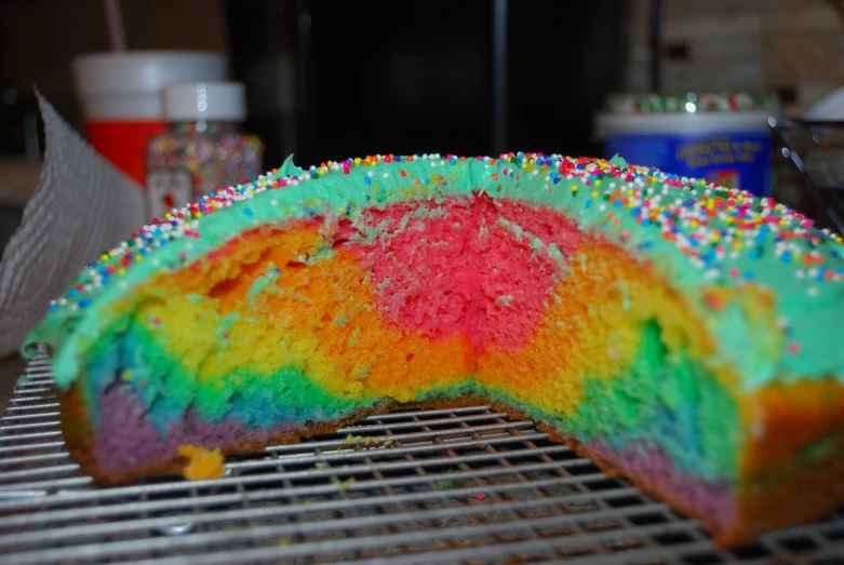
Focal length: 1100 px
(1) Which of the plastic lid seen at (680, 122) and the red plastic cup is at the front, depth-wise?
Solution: plastic lid
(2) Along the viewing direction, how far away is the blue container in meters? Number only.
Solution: 0.531
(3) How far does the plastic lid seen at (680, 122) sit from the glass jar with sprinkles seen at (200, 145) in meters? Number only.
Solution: 0.239
